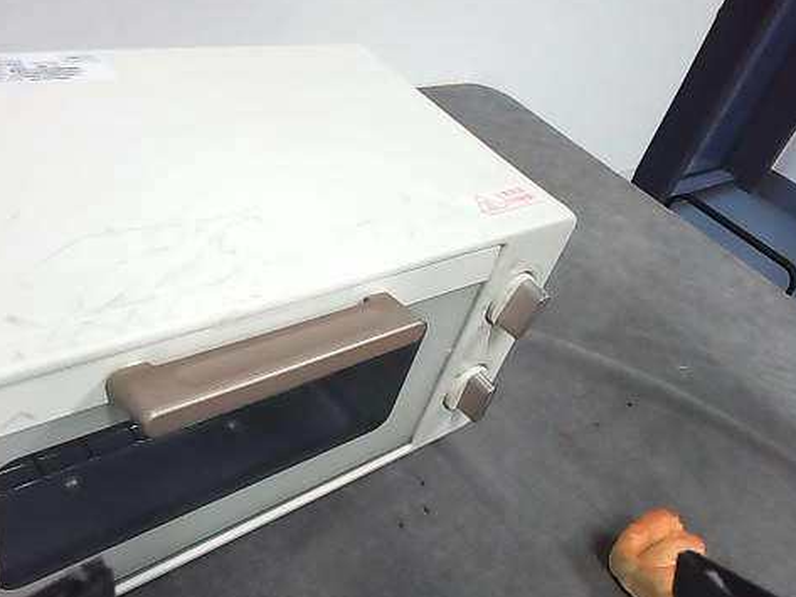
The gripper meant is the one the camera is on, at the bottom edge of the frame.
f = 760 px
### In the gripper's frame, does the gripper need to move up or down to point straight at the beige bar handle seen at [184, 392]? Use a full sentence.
To aim directly at the beige bar handle seen at [184, 392], the end effector must shift, in its own frame, down.

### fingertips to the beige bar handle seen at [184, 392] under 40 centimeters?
yes

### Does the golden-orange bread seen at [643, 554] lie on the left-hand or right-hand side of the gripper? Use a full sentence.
With the gripper as reference, the golden-orange bread seen at [643, 554] sits to the right.

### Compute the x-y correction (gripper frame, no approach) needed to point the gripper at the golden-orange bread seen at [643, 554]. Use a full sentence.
The in-plane displacement from the gripper axis to the golden-orange bread seen at [643, 554] amounts to 16.0 centimeters to the right and 20.2 centimeters down.

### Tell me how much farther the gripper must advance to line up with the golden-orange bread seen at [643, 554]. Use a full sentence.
Along the tool axis, the golden-orange bread seen at [643, 554] sits beyond the tool tip by 32.7 centimeters.

